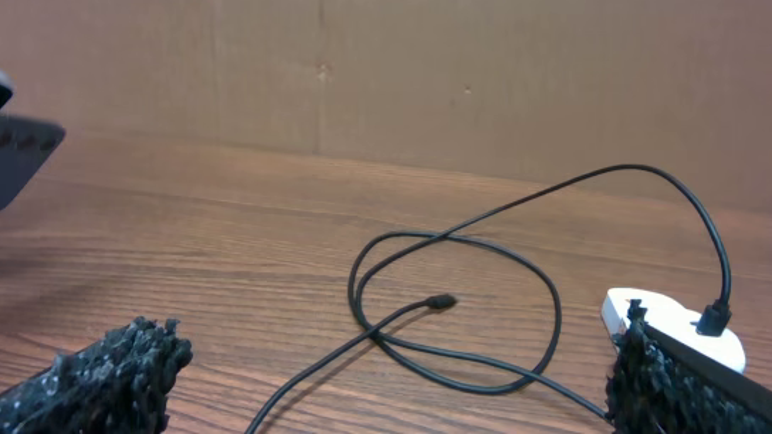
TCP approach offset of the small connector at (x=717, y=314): 15.2 centimeters
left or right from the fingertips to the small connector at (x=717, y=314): right
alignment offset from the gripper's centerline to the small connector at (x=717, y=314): right by 19.7 centimeters, down by 12.4 centimeters
